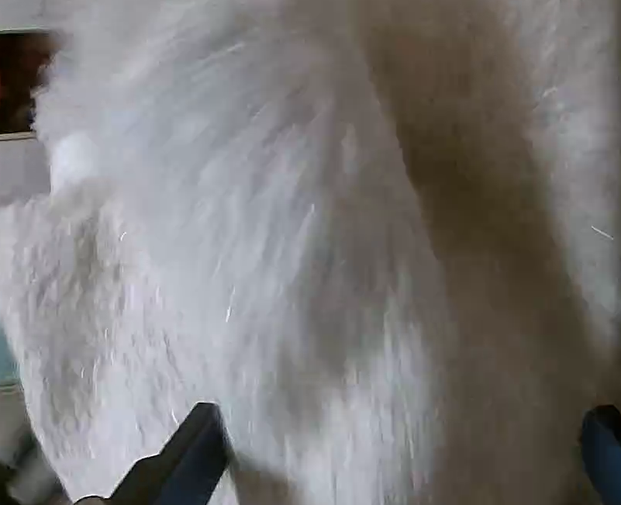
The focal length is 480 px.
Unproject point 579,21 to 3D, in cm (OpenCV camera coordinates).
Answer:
(6.7, -6.3, 10.0)

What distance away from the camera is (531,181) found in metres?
0.11

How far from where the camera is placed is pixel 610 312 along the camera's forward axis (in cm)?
9.5

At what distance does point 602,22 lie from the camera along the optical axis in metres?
0.10

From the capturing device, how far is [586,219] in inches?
3.90

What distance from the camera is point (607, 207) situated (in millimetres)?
96

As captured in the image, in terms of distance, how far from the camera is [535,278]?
0.344ft

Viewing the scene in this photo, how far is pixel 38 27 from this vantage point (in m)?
1.24

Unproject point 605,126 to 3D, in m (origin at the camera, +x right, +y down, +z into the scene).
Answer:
(0.069, -0.032, 0.096)

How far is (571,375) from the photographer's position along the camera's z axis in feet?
0.32

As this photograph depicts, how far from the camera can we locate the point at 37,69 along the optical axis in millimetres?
1366
